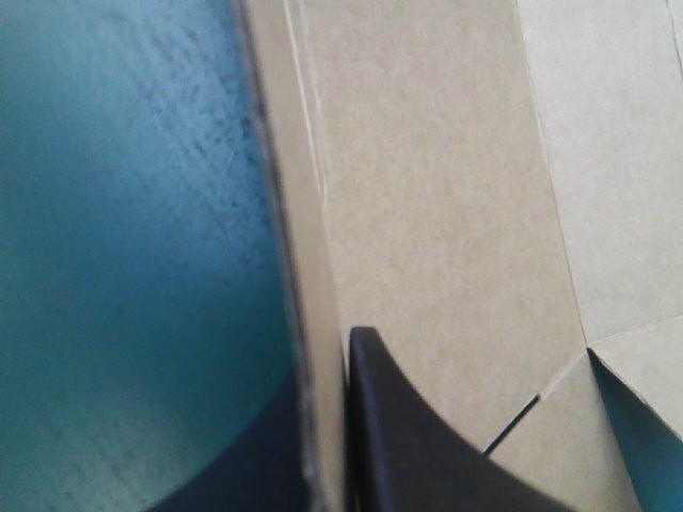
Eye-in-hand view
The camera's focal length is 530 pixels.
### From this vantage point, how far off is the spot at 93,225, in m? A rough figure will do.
roughly 0.26 m

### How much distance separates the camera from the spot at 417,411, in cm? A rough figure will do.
roughly 8 cm

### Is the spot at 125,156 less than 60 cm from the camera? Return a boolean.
true

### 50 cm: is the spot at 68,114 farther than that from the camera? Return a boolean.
false

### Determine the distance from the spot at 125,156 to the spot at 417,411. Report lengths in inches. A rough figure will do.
roughly 9 in

